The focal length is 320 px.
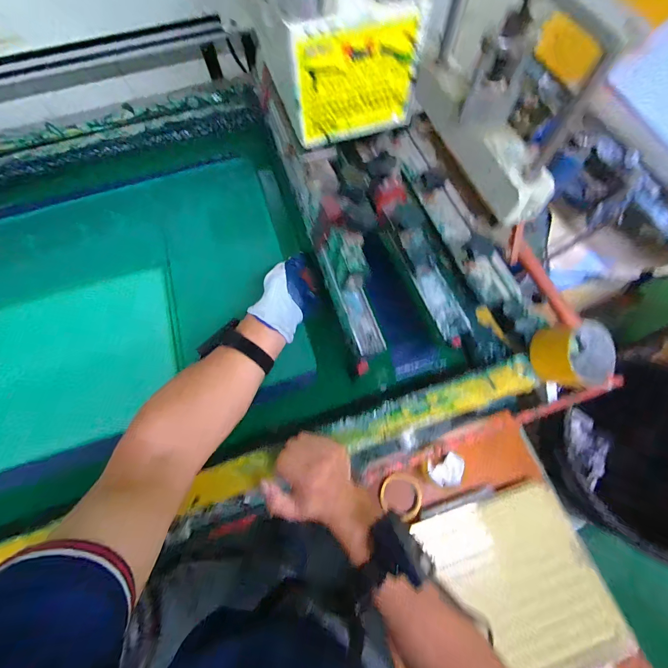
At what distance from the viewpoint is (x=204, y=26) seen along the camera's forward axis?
709 millimetres

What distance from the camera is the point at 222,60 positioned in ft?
2.507

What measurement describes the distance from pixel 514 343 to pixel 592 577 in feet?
1.804

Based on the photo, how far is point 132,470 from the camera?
1.001ft

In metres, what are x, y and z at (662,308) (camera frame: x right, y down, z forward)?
(1.433, -0.109, 1.403)

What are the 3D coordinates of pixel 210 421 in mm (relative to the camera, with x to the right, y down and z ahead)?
(-143, 101, 371)

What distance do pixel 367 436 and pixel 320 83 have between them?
1.327 ft

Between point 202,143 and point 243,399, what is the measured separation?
0.674 metres

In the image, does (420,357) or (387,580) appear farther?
(420,357)

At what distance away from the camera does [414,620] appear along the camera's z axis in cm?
31.6

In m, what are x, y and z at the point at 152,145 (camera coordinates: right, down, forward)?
(-0.418, -0.433, 0.741)

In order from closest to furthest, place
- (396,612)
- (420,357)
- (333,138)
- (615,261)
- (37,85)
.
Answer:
1. (396,612)
2. (333,138)
3. (420,357)
4. (37,85)
5. (615,261)

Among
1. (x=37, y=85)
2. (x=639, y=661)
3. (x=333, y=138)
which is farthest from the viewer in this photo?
(x=37, y=85)

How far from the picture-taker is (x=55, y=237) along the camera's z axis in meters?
0.675

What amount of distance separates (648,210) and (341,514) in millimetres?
1000

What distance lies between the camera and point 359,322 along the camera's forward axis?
0.400 meters

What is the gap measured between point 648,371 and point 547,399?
1050 mm

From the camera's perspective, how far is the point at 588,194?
825mm

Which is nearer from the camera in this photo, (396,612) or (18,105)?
(396,612)

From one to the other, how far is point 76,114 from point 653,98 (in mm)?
1439

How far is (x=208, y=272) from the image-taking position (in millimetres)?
607

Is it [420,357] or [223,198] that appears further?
[223,198]

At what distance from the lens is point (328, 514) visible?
0.368 meters
